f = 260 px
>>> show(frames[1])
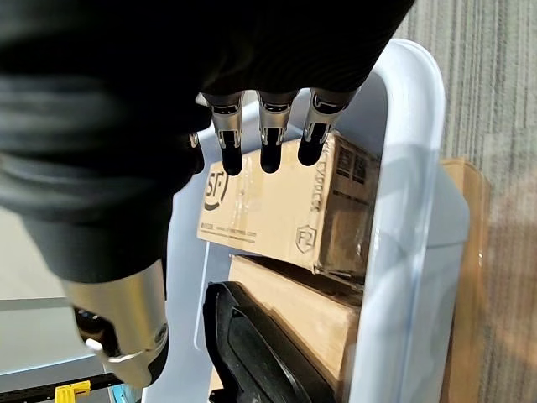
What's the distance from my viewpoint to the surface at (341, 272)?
264 mm
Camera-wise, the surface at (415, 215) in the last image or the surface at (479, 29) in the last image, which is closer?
the surface at (415, 215) in the last image
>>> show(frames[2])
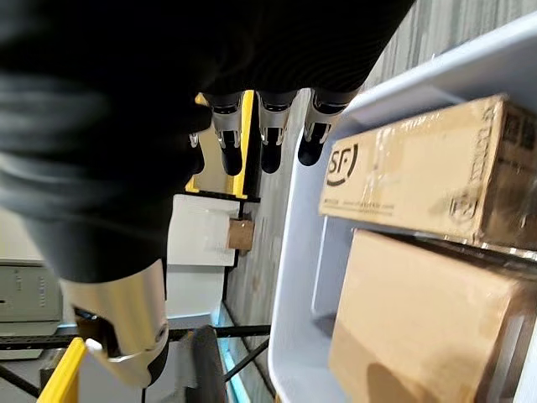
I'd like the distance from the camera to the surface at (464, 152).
248 mm
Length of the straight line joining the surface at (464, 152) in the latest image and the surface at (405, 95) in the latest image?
95 mm
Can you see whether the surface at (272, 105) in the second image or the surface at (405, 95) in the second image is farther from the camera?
the surface at (405, 95) in the second image
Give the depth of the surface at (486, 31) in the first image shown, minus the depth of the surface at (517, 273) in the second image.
175 mm
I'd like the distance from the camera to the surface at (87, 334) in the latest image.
68 mm
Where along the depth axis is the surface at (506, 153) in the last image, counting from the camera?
231 mm
